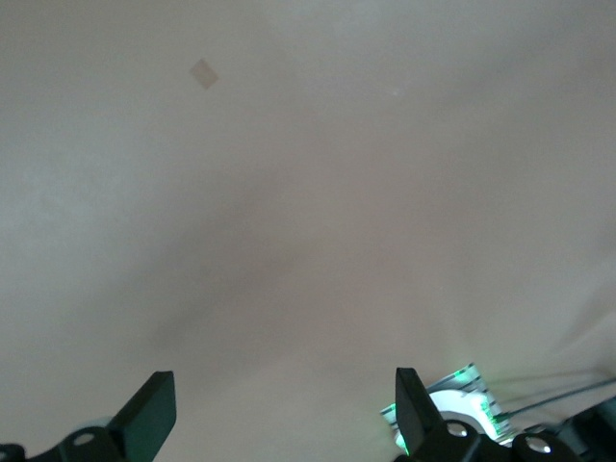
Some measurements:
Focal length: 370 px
the camera and point (84,413) less than 30 cm apart? Write 1 for yes and 0 for no.
0
What's the depth to point (368,402)? Give it in centimetres. Roughly is fine. Just the number.
68
Tell me the distance from the viewpoint to point (367,112). Give it in centimetres. Roughly is fine. Just the number.
49
Find the real distance, not the image one, between point (253,92) and point (169,323). Give it in centimetres. Roughly is fine. Just the number.
37
Work out how far point (253,92) is from the camera's viewpoint. Give it in centimetres. Roughly is fine. Just the number.
47
From point (359,132), how far is point (279,235)? Give it in centimetres. Roughly is fine. Just the number.
18
